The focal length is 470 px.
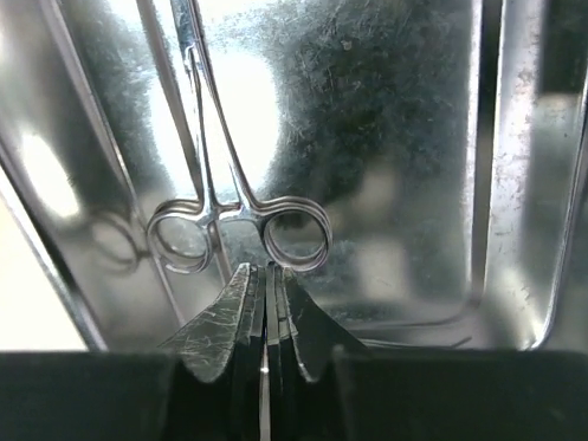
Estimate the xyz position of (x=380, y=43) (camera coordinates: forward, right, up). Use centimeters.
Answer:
(12.5, 2.3, 4.8)

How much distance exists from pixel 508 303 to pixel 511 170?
5.4 centimetres

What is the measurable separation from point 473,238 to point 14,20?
0.505ft

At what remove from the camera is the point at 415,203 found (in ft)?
0.502

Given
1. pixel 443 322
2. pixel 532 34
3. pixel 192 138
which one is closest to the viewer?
pixel 532 34

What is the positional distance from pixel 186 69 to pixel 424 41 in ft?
0.218

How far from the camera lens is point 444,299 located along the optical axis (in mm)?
173

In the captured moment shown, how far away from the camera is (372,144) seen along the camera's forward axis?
0.143m

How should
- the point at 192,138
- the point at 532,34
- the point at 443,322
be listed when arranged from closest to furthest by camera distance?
the point at 532,34 < the point at 192,138 < the point at 443,322

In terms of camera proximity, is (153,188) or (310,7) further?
(153,188)

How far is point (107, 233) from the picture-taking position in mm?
153

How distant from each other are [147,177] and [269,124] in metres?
0.048

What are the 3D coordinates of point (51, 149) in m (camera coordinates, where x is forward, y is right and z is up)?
(0.131, -0.071, 0.021)

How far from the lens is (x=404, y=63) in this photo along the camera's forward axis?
12.8cm

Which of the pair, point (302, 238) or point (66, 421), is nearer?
point (66, 421)

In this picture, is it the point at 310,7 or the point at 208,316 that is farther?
the point at 310,7

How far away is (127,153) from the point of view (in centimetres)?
15.2

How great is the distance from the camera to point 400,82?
13.1cm

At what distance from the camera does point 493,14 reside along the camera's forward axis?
0.119 m

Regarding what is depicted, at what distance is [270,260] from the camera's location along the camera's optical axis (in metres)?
0.169

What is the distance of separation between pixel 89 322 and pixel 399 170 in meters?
0.108

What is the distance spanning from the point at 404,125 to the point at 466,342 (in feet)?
0.301

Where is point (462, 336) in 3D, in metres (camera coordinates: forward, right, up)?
(0.180, 0.063, -0.044)
